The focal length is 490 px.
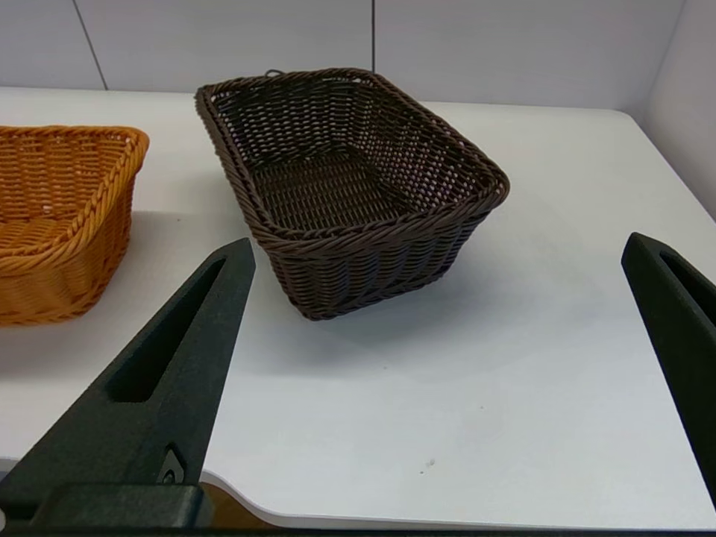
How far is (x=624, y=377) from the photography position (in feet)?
1.333

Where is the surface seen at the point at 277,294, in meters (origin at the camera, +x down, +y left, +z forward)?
(0.026, 0.078, 0.469)

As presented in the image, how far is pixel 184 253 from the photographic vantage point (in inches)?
20.31

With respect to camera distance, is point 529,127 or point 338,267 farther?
point 529,127

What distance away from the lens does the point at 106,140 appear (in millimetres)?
519

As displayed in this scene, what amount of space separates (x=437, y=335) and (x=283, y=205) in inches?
9.82

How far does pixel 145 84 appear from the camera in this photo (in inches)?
32.61

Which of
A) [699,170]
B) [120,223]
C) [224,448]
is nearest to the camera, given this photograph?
[224,448]

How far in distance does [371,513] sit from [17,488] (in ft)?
0.959

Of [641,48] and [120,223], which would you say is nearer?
[120,223]

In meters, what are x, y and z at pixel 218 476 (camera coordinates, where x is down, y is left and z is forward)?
(0.147, 0.099, 0.328)

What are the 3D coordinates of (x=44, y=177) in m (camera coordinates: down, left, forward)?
(-0.105, 0.361, 0.532)

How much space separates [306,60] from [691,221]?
61.2 cm

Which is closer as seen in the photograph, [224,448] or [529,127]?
[224,448]

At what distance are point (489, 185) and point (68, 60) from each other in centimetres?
77.2

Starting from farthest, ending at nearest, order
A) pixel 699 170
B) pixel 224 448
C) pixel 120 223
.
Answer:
pixel 699 170, pixel 120 223, pixel 224 448

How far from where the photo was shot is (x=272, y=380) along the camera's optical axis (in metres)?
0.395

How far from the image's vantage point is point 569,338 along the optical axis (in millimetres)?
440

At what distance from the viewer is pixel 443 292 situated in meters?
0.482

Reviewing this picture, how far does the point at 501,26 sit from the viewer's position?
0.745m

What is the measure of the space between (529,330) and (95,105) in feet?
2.583

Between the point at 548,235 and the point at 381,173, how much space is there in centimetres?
21.5

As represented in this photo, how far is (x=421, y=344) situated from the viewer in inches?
16.96
